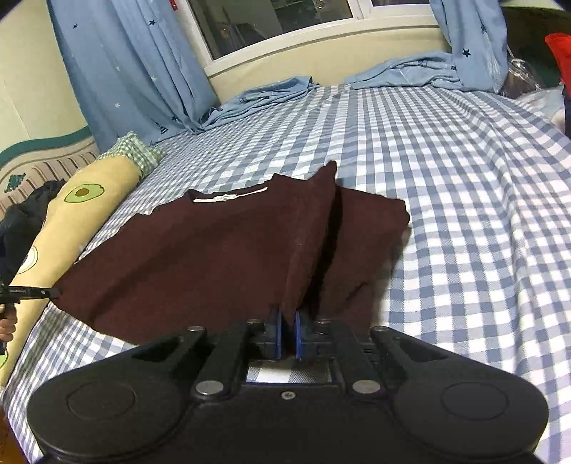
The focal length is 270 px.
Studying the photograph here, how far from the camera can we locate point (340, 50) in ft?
3.090

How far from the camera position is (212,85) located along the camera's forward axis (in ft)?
3.764

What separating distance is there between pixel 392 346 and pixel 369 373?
0.065ft

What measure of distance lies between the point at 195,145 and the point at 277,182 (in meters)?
0.716

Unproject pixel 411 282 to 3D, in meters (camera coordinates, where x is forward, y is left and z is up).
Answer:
(0.247, -0.122, -0.037)

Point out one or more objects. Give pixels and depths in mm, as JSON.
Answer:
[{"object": "checked bed", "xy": [446, 171], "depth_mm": 355}]

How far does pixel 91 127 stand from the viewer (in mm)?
1262

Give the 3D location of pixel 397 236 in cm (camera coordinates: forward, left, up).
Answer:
(26.0, -11.1, 0.9)

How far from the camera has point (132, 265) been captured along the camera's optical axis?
41.6 cm

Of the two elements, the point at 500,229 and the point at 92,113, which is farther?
the point at 92,113

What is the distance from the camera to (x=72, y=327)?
37.1 centimetres

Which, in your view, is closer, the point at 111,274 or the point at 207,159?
the point at 111,274

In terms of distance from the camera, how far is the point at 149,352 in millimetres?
72

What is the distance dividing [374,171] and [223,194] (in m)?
0.293

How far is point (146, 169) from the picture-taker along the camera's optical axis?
90.7 centimetres

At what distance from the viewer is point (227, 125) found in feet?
3.461

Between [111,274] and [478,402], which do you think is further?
[111,274]

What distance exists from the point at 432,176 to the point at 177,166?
2.593 feet
